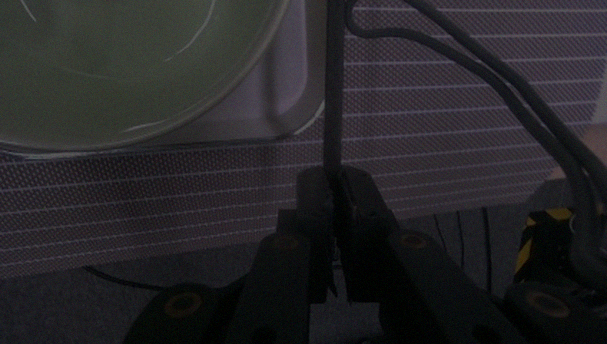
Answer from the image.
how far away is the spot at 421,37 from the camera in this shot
I'd say 15.9 cm.
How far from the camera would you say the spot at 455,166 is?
19.5 cm.
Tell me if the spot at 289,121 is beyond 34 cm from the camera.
No
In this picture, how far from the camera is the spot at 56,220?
Estimated at 15.5 cm.
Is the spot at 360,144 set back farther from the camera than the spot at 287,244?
Yes
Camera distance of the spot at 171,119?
The camera is 8.4 cm from the spot at 171,119.
